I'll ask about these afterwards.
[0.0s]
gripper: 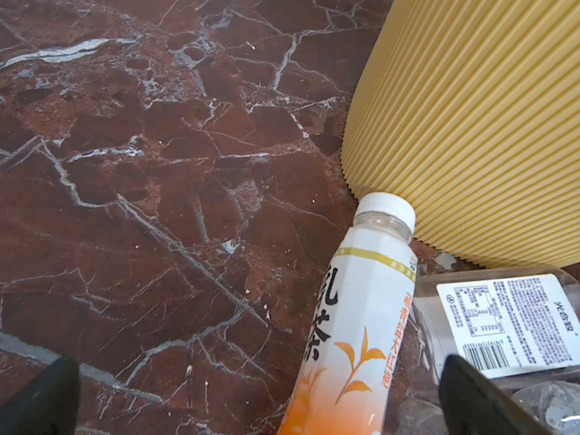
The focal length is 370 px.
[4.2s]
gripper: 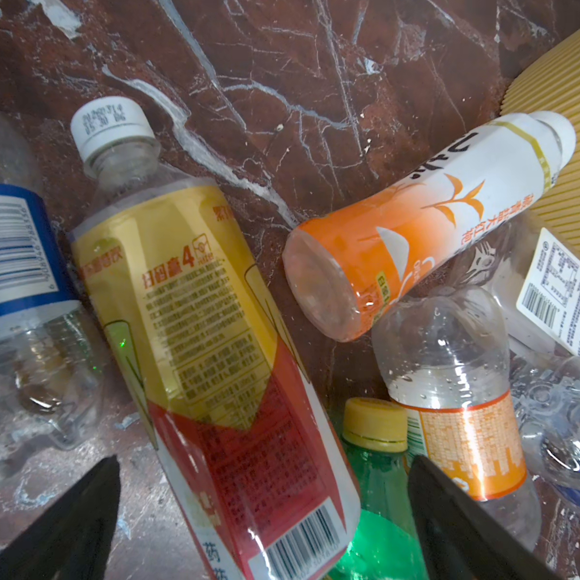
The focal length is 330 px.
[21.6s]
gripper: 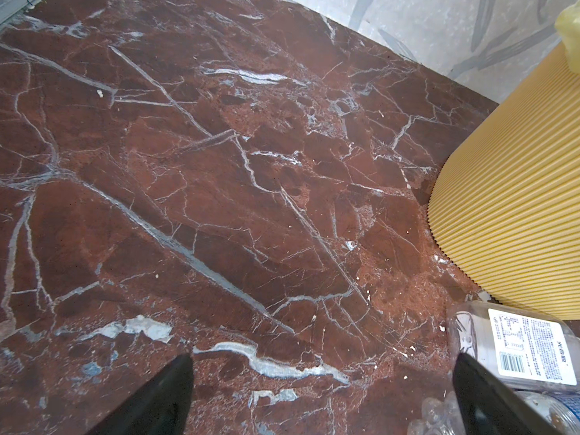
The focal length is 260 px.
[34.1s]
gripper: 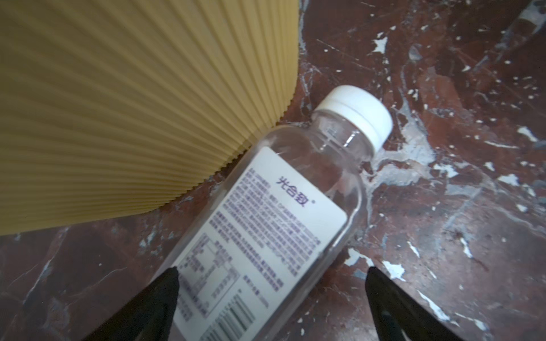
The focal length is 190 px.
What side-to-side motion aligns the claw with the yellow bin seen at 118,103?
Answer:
4.7 centimetres left
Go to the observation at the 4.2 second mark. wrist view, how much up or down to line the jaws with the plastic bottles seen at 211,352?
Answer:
2.1 centimetres up
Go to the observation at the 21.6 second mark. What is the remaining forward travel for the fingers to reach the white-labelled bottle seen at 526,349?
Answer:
10.5 centimetres
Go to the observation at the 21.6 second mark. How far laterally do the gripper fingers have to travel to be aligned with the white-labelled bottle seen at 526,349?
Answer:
19.2 centimetres right
